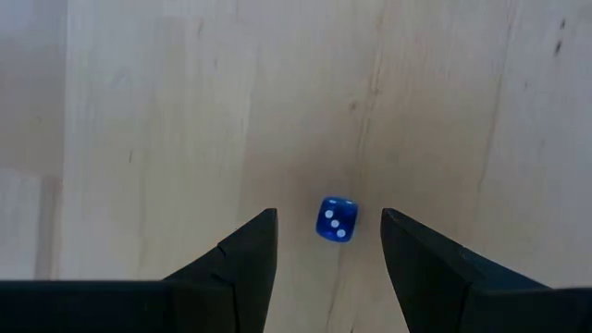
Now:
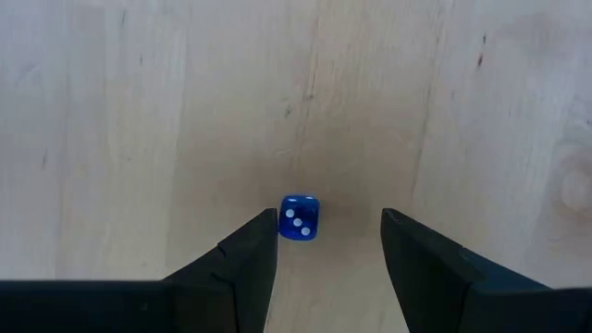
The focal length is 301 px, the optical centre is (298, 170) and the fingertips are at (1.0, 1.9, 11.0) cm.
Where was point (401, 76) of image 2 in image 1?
[470, 68]
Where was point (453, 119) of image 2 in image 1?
[526, 111]
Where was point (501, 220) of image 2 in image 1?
[580, 220]
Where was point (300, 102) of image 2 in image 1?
[365, 96]
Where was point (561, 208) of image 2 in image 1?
out of view
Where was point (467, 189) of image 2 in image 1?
[540, 187]
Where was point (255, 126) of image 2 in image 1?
[320, 123]
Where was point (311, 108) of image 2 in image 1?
[376, 103]
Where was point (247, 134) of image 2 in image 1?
[312, 132]
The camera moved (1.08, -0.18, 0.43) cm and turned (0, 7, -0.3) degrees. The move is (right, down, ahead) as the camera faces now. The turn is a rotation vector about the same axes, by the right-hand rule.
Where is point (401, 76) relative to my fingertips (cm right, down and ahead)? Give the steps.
In image 1: (470, 68)
Lens distortion: small
With the camera's turn undone = (470, 68) rotated by (0, -7, 0.3) degrees = (425, 75)
Parallax in x = 425 - 401 = 24 px
Pixels from centre = 425 - 298 = 127 px
Depth = (focal length * move right - pixels from centre * move ahead) / parallax = (301 * 1.08 - 127 * 0.43) / 24 = (325.08 - 54.61) / 24 = 270.47 / 24 = 11.3 cm
Right of the camera = (x - centre x) * depth / focal length = (401 - 298) * 11.3 / 301 = 3.9 cm
Down from the camera = (y - centre y) * depth / focal length = (76 - 170) * 11.3 / 301 = -3.5 cm
From the fingertips = (right, down, depth) - fingertips = (3.9, -3.5, 11.3) - (1.0, 1.9, 11.0) = (2.9, -5.4, 0.3) cm
Between the fingers? no
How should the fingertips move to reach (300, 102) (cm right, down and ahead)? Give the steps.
In image 1: (365, 96)
Lens distortion: small
With the camera's turn undone = (365, 96) rotated by (0, -7, 0.3) degrees = (328, 98)
Parallax in x = 328 - 300 = 28 px
Pixels from centre = 328 - 298 = 30 px
Depth = (focal length * move right - pixels from centre * move ahead) / parallax = (301 * 1.08 - 30 * 0.43) / 28 = (325.08 - 12.9) / 28 = 312.18 / 28 = 11.1 cm
Right of the camera = (x - centre x) * depth / focal length = (300 - 298) * 11.1 / 301 = 0.1 cm
Down from the camera = (y - centre y) * depth / focal length = (102 - 170) * 11.1 / 301 = -2.5 cm
From the fingertips = (right, down, depth) - fingertips = (0.1, -2.5, 11.1) - (1.0, 1.9, 11.0) = (-0.9, -4.4, 0.1) cm
Between the fingers? no
